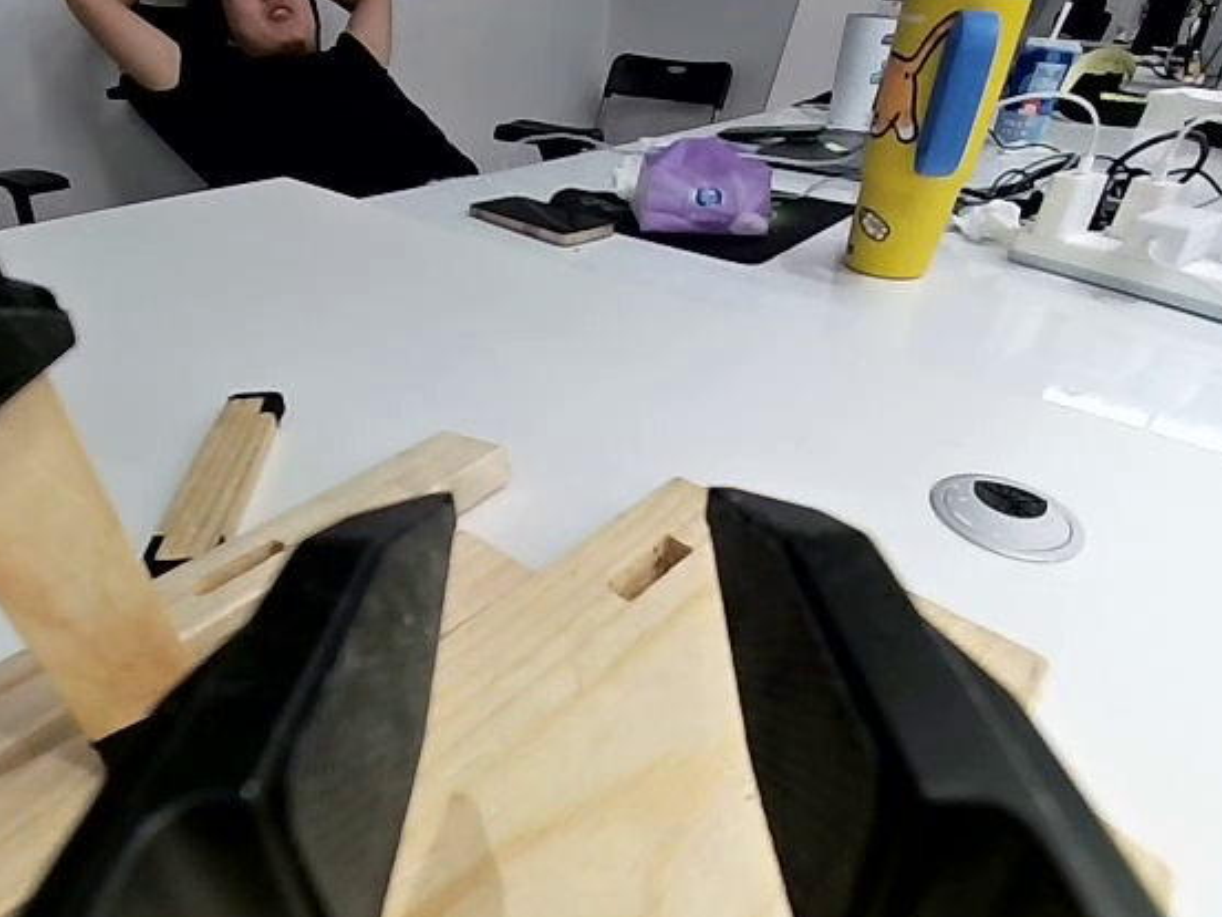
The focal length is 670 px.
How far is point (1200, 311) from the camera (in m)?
0.497
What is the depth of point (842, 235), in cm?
64.9
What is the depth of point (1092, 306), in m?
0.508
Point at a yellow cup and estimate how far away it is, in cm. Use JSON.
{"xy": [961, 12], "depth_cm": 42.5}
